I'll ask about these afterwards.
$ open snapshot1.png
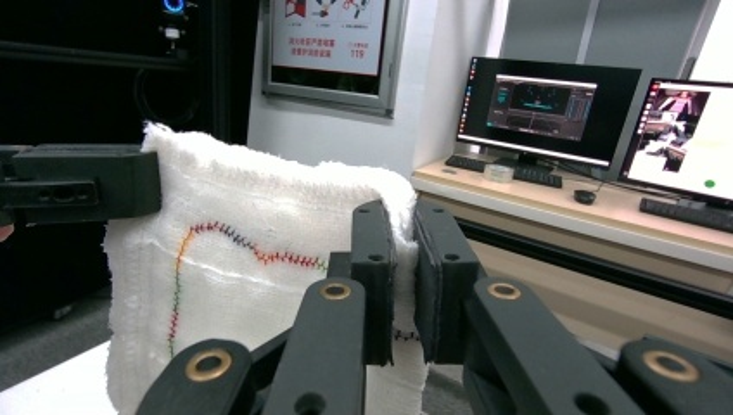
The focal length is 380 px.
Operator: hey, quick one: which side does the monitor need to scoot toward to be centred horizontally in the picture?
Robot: left
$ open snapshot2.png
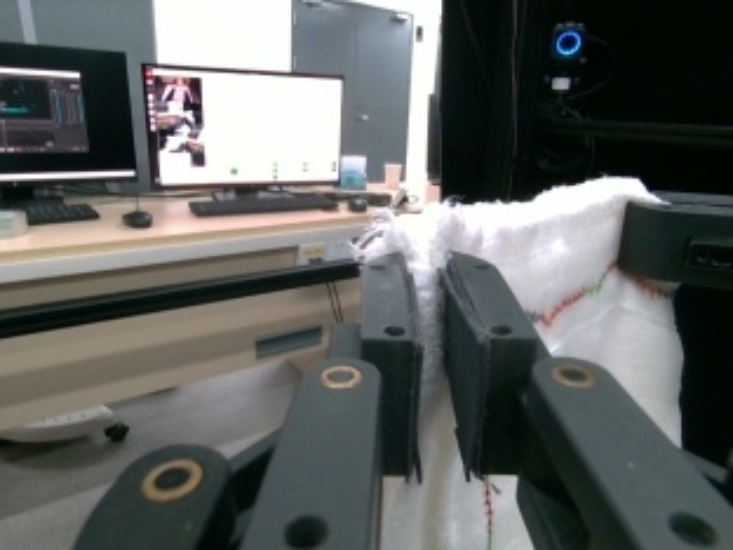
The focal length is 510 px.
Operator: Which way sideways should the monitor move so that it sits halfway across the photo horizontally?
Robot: right
